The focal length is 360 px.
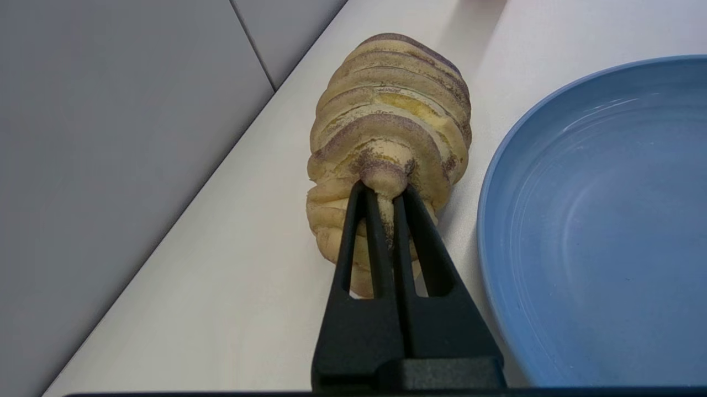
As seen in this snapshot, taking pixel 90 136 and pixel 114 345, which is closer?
pixel 90 136

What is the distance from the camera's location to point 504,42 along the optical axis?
0.247m

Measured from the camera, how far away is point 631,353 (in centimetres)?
13.6

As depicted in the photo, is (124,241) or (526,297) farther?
(124,241)

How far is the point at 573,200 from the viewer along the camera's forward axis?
0.171 meters

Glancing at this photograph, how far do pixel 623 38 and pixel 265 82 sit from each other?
24.0cm

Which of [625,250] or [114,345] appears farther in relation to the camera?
[114,345]

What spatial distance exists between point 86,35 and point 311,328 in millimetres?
165

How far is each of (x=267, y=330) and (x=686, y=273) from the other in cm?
18.8

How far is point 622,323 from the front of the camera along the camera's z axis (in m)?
0.142

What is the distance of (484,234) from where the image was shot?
5.85 inches

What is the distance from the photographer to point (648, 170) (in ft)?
0.562

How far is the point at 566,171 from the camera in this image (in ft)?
0.584

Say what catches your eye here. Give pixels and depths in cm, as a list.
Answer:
- loaf (387, 138): 12.1 cm

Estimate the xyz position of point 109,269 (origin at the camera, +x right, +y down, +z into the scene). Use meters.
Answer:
(-0.138, 0.037, 0.196)

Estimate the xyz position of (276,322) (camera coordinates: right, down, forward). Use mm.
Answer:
(-41, 60, 179)

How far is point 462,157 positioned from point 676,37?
191mm

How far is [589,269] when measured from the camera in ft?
0.507
